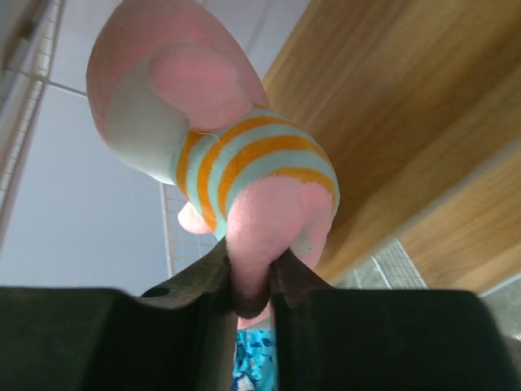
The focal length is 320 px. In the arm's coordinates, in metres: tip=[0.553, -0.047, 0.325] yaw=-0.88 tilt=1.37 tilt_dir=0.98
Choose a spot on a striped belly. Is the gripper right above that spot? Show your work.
Striped belly: at (216, 164)
Going straight down, the gripper lands at: (338, 246)
Offset right in the picture ≈ 0.011 m (measured in the arm's xy plane; from this camera angle, the point appears left of the landing spot)
Offset up in the picture ≈ 0.023 m
Picture right, in the arm's axes = (cos(yaw), sin(yaw)) = (cos(-0.88), sin(-0.88)) = (0.637, -0.771)
Picture up, in the arm's axes = (-sin(yaw), cos(yaw)) = (0.771, 0.637)
Move = offset right × picture right + offset up × picture up = 0.011 × (0.637, -0.771) + 0.023 × (0.771, 0.637) = (0.025, 0.006) m
Target = tip + move = (0.553, -0.047) + (0.025, 0.006) = (0.578, -0.041) m
Length of the move = √(0.025² + 0.006²) = 0.026 m
Lined up (within 0.02 m)? 0.026 ≥ 0.02, so no
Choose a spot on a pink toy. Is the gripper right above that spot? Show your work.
Pink toy: at (180, 103)
Going straight down, the gripper lands at: (338, 246)
Offset right in the picture ≈ 0.007 m (measured in the arm's xy plane; from this camera angle, the point appears left of the landing spot)
Offset up in the picture ≈ 0.048 m
Picture right, in the arm's axes = (cos(yaw), sin(yaw)) = (cos(-0.88), sin(-0.88)) = (0.637, -0.771)
Picture up, in the arm's axes = (-sin(yaw), cos(yaw)) = (0.771, 0.637)
Move = offset right × picture right + offset up × picture up = 0.007 × (0.637, -0.771) + 0.048 × (0.771, 0.637) = (0.041, 0.025) m
Target = tip + move = (0.553, -0.047) + (0.041, 0.025) = (0.594, -0.022) m
Length of the move = √(0.041² + 0.025²) = 0.048 m
Lined up (within 0.02 m)? 0.048 ≥ 0.02, so no
